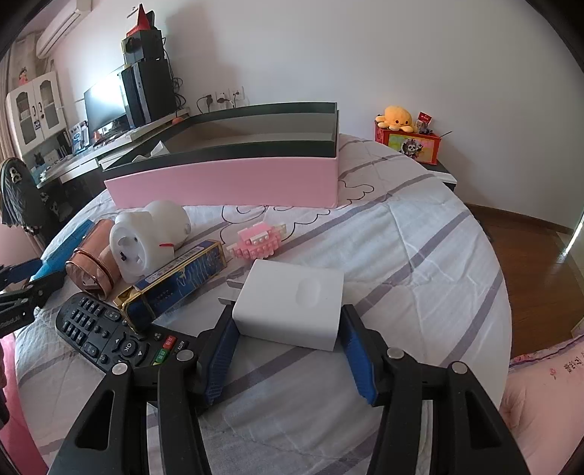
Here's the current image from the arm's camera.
Q: Tell me how far into the scene pixel [479, 263] sits, measured from the camera. Answer in inches.
A: About 5.1 inches
Q: If I'm looking through this camera, how far away is pixel [241, 93] (inches)?
A: About 44.1 inches
Q: Depth reading at pixel [338, 84] (inches)?
A: About 40.6 inches
